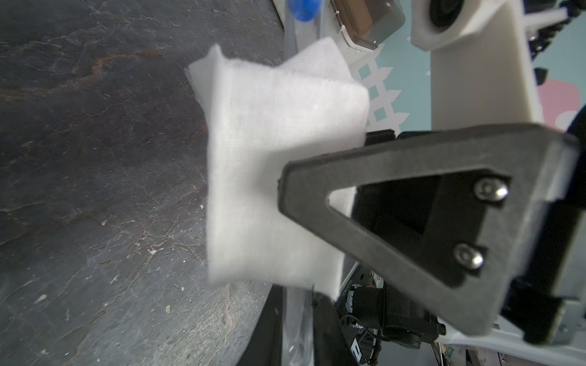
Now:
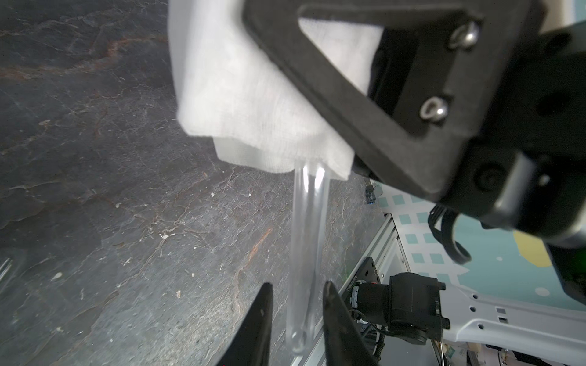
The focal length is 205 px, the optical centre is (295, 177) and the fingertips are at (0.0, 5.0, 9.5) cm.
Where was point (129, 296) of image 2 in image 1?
[117, 314]
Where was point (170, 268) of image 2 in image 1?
[158, 283]
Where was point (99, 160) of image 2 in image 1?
[84, 178]
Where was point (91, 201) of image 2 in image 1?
[76, 220]
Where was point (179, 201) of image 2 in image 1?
[167, 215]
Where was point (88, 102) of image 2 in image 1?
[72, 120]
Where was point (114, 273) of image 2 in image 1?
[101, 291]
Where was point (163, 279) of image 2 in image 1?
[152, 294]
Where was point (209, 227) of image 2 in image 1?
[199, 240]
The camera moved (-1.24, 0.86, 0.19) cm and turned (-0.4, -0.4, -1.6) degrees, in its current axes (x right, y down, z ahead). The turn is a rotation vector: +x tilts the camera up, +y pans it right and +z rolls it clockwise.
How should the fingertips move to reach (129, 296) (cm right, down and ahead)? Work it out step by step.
Same point in image 1: (117, 314)
Lens distortion: small
Corrected for the turn = (117, 314) rotated by (0.4, 0.4, 1.6) degrees = (117, 306)
Shift in x = 117 - 129 = -12 px
Pixels from centre = 117 - 295 = -178 px
Depth = (focal length × move right - pixels from centre × move ahead) / shift = (205 × (-1.24) - (-178) × 0.19) / (-12) = (-254.2 - (-33.82)) / (-12) = -220.38 / (-12) = 18.4 cm
Right of the camera ≈ -14.9 cm
Down from the camera ≈ 10.1 cm
Offset = (right, down, depth) - fingertips = (-14.9, 10.1, 18.4) - (0.0, 5.0, 9.5) = (-14.9, 5.1, 8.9) cm
Between the fingers? no
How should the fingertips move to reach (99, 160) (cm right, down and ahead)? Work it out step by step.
Same point in image 1: (84, 178)
Lens distortion: small
Corrected for the turn = (84, 178) rotated by (0.4, 0.4, 1.6) degrees = (87, 171)
Shift in x = 87 - 99 = -12 px
Pixels from centre = 87 - 295 = -208 px
Depth = (focal length × move right - pixels from centre × move ahead) / shift = (205 × (-1.24) - (-208) × 0.19) / (-12) = (-254.2 - (-39.52)) / (-12) = -214.68 / (-12) = 17.9 cm
Right of the camera = (x - centre x) × depth / focal length = (99 - 295) × 17.9 / 205 = -17.1 cm
Down from the camera = (y - centre y) × depth / focal length = (160 - 177) × 17.9 / 205 = -1.5 cm
Offset = (right, down, depth) - fingertips = (-17.1, -1.5, 17.9) - (0.0, 5.0, 9.5) = (-17.1, -6.5, 8.4) cm
Between the fingers? no
